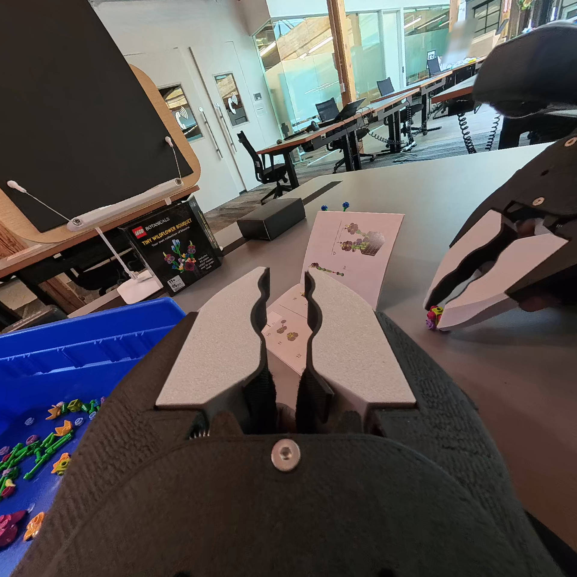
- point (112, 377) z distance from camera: 24 cm
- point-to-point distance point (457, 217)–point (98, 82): 64 cm
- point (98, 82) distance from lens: 43 cm
